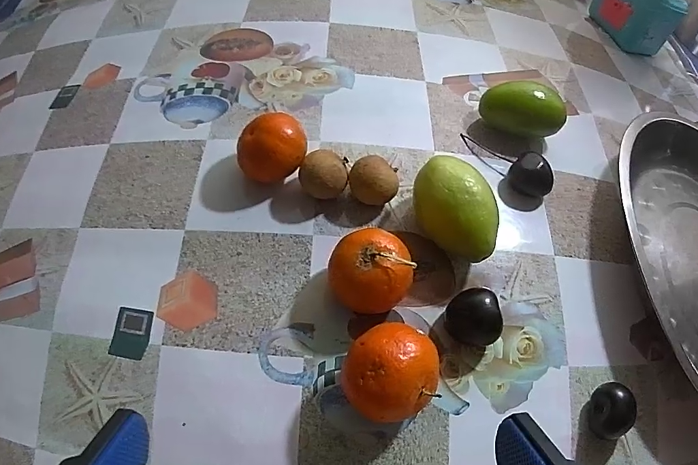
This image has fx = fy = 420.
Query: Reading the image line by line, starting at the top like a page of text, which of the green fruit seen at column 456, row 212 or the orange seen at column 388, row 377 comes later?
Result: the orange
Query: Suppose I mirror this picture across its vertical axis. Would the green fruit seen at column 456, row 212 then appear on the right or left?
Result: left
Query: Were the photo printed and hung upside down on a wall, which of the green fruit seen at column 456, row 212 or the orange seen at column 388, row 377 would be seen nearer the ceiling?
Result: the orange
